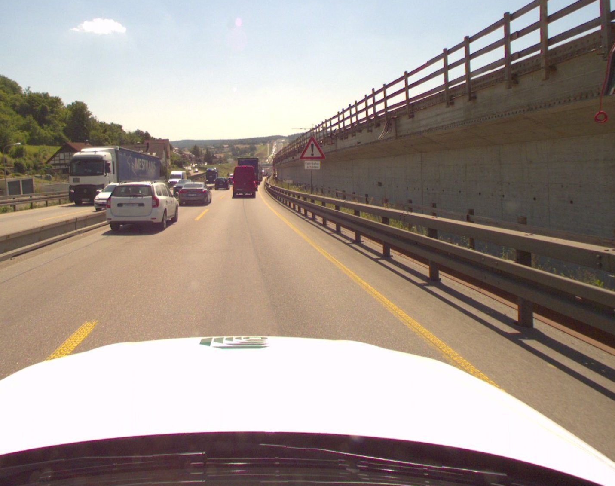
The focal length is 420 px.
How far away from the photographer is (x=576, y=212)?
34.7 ft

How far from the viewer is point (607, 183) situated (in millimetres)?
9674

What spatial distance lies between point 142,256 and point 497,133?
9629 mm

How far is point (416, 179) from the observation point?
18239 mm

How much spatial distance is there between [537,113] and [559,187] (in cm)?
204

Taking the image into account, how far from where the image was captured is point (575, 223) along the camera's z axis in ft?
35.0

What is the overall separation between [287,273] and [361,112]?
15.4 meters

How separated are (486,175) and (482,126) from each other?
2.12 metres

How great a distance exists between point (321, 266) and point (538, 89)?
241 inches

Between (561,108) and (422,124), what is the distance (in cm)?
591

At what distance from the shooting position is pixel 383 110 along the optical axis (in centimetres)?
1774

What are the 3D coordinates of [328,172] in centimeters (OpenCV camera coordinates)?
(150, -574, 3474)

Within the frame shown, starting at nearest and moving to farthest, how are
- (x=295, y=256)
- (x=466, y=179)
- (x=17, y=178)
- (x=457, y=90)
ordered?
(x=295, y=256) < (x=457, y=90) < (x=466, y=179) < (x=17, y=178)

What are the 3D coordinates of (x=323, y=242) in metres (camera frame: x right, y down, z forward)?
(0.30, -0.05, 10.67)

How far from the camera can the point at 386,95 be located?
17132 millimetres

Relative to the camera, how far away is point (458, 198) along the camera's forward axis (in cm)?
1528

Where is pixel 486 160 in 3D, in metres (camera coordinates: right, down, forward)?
(5.16, -2.50, 13.46)

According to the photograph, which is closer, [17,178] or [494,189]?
[494,189]

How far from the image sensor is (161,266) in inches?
288

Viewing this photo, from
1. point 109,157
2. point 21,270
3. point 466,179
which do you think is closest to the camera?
point 21,270

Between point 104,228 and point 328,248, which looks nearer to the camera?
point 328,248

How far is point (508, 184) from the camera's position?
41.5 feet

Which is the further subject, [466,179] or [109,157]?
[109,157]
